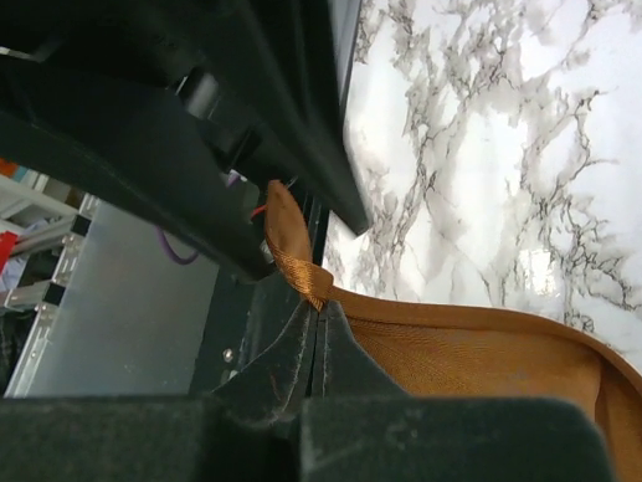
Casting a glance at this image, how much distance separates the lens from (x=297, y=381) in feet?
0.279

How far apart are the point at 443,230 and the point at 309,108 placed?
9.15 inches

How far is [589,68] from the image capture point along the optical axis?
1.048 feet

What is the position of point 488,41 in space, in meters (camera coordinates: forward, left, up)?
(0.391, -0.136, 0.162)

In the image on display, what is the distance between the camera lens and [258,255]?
176 millimetres

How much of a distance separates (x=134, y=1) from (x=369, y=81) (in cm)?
39.2

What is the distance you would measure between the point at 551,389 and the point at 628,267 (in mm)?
86

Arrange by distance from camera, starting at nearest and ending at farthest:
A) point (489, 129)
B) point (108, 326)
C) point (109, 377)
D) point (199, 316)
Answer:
point (489, 129) → point (199, 316) → point (109, 377) → point (108, 326)

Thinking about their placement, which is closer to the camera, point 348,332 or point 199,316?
point 348,332

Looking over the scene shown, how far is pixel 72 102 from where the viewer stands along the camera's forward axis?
0.124 m

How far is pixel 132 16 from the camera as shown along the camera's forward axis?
0.111 m

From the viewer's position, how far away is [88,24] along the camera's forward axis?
114mm

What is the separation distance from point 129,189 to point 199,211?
0.024 metres

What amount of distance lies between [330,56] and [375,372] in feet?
0.341

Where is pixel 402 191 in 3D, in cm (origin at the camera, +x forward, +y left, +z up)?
(38.6, -6.5, 3.9)

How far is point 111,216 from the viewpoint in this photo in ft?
2.487

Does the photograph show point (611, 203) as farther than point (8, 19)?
Yes

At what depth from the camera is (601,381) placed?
22.6cm

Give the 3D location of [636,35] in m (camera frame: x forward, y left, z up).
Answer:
(0.306, -0.205, 0.133)

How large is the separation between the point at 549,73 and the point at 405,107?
0.123 metres

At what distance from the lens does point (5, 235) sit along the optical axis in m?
0.963

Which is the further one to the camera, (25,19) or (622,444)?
(622,444)

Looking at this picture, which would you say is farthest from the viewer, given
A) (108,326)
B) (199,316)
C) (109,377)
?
(108,326)
